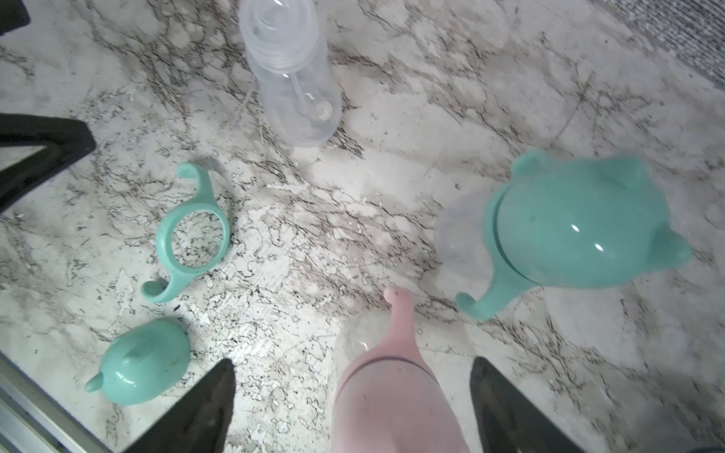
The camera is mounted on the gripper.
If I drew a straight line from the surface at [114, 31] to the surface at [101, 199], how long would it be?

approx. 190 mm

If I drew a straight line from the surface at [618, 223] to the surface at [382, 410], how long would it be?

approx. 133 mm

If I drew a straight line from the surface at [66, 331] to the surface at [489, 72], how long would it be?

approx. 541 mm

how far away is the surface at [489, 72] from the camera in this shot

approx. 331 mm

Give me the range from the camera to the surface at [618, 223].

approx. 127 mm

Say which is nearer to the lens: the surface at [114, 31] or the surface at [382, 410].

the surface at [382, 410]

